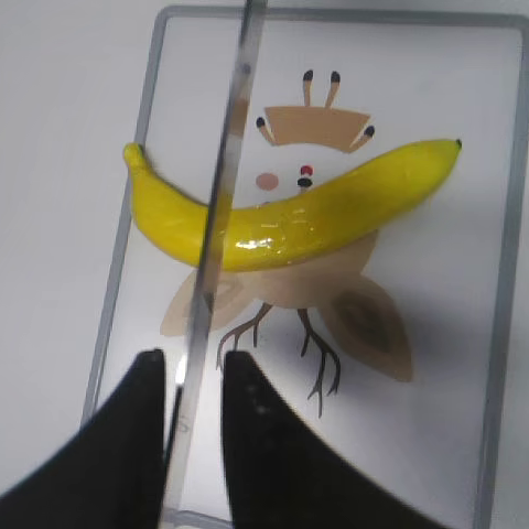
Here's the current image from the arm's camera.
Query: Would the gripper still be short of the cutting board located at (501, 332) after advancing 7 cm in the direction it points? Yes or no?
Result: yes
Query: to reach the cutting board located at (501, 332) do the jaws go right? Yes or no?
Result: yes
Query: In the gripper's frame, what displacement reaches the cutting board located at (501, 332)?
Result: right: 16.2 cm; down: 6.8 cm; forward: 15.1 cm
